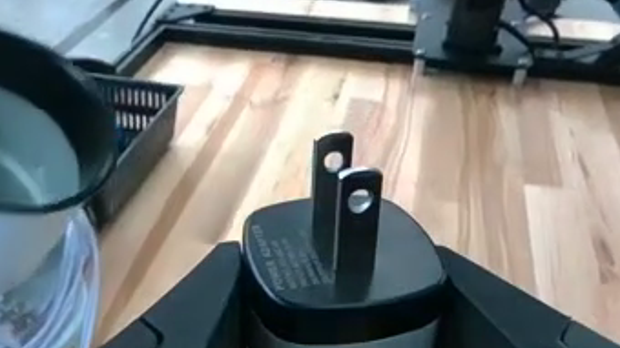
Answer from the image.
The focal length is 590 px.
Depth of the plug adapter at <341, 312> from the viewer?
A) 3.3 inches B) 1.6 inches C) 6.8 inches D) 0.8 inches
A
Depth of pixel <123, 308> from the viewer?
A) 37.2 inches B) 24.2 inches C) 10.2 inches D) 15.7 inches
D
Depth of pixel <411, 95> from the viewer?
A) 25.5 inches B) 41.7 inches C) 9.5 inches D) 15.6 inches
A
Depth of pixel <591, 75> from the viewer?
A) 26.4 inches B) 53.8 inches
A
